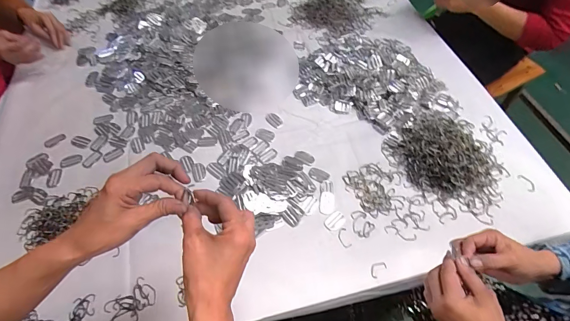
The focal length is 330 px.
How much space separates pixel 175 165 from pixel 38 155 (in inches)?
22.57

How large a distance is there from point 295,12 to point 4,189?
0.972 meters

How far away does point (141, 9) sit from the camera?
1061mm

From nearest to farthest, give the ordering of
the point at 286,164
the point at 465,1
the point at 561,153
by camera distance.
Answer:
the point at 286,164, the point at 465,1, the point at 561,153

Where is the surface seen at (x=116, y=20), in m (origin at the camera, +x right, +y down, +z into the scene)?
(-0.523, -0.434, 1.014)

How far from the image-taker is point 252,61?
2.997ft

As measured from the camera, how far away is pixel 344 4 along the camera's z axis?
120.5cm

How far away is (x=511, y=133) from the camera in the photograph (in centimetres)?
81.9

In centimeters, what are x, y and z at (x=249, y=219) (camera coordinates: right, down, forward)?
(-3.9, 6.5, 35.8)

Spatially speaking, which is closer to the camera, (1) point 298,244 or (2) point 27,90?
(1) point 298,244

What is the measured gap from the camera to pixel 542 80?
2.087 metres

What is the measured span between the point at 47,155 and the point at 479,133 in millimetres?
1040

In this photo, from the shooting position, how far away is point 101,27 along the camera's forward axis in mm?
1005

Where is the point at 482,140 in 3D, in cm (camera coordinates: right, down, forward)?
(49.2, -5.1, 81.4)

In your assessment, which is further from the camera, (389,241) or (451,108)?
(451,108)

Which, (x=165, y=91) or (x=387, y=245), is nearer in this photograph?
(x=387, y=245)

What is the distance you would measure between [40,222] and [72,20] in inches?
27.35

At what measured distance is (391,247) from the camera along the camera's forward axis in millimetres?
650

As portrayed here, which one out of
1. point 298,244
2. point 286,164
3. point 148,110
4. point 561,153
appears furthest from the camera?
point 561,153

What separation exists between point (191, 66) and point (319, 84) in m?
0.345

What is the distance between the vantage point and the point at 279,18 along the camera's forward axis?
116.4cm

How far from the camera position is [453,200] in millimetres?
712

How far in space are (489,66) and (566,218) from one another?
871mm
